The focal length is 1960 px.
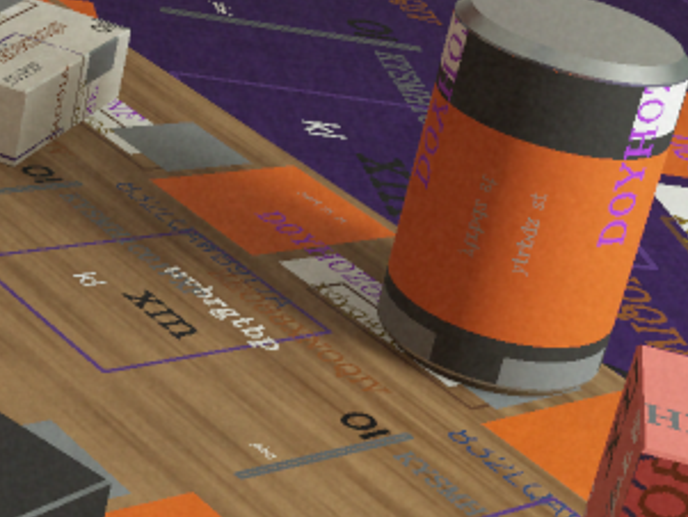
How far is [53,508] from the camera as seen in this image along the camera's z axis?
381mm

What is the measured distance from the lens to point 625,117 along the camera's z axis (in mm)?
562

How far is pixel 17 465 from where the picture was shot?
1.280 ft

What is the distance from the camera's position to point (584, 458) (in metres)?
0.574

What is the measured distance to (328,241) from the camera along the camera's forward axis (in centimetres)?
67.6

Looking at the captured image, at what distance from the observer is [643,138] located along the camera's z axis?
22.41 inches

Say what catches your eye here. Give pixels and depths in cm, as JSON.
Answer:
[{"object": "can", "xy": [531, 188], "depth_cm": 56.8}]

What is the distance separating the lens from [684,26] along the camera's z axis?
1053mm
